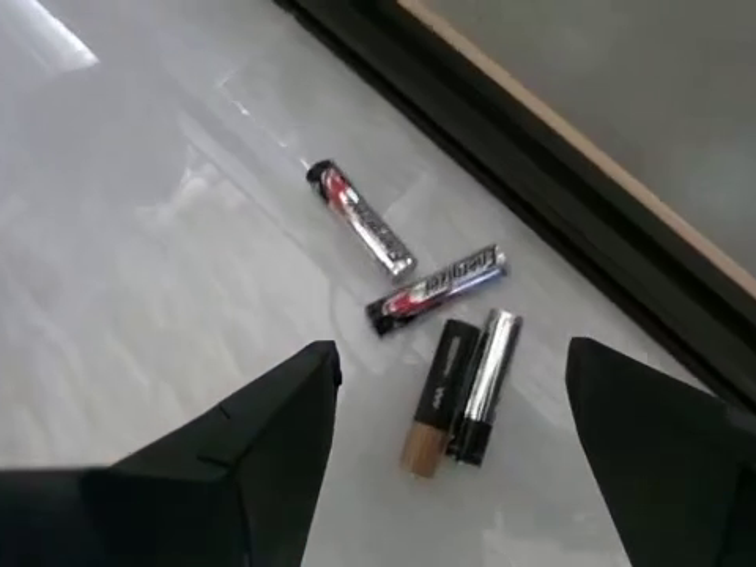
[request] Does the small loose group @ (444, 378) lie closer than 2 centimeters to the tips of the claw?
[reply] nope
